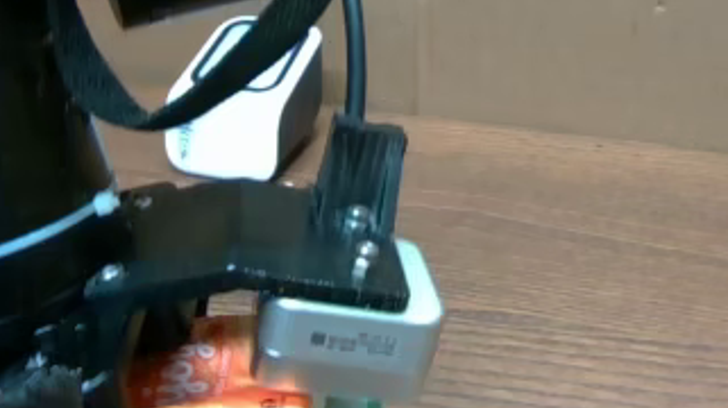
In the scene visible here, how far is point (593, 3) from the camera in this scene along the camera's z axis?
1.826 feet

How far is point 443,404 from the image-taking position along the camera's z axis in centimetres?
35.3

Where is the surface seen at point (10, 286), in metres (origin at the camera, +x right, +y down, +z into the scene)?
(-0.072, 0.016, 0.159)

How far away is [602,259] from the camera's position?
451 millimetres

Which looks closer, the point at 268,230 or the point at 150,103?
the point at 268,230

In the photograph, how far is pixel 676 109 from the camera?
1.884 ft

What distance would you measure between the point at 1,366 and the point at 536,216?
385mm

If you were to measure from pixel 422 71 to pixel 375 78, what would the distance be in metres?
0.04

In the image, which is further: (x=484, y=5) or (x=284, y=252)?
(x=484, y=5)

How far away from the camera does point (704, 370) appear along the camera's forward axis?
36.4 centimetres

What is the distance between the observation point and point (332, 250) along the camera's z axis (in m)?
0.18

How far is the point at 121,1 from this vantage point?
0.15 m

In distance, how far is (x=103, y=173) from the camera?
175 mm

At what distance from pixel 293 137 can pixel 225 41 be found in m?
0.10

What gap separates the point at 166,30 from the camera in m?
0.70

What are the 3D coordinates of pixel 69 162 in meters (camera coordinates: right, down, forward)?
(-0.063, -0.009, 0.164)

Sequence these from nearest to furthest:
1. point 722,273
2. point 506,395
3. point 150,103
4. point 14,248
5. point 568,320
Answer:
point 14,248, point 506,395, point 568,320, point 722,273, point 150,103

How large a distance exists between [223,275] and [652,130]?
506 millimetres

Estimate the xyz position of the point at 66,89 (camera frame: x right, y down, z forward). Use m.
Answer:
(-0.064, -0.025, 0.165)

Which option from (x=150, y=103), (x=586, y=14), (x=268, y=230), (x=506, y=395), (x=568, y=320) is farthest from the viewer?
(x=150, y=103)

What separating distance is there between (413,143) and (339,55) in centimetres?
11.6

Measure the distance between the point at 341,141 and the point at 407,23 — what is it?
443 mm

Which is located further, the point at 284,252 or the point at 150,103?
the point at 150,103
